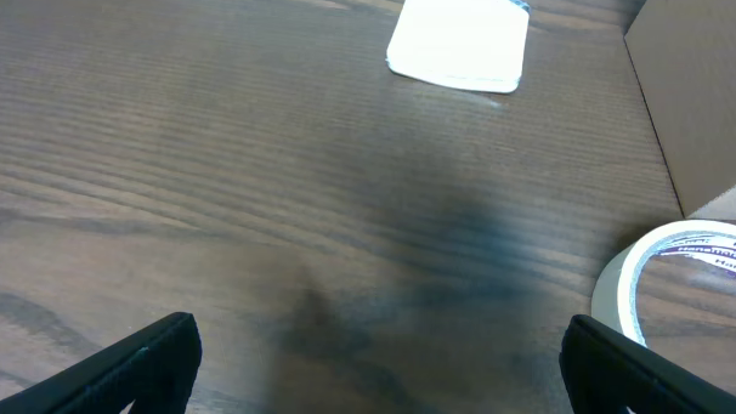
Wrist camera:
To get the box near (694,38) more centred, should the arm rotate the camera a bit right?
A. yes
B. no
A. yes
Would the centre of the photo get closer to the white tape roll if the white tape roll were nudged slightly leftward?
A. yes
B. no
A. yes
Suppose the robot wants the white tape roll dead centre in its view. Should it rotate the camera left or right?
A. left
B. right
B. right
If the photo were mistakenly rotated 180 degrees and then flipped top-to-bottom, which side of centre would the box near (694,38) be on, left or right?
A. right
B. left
B. left
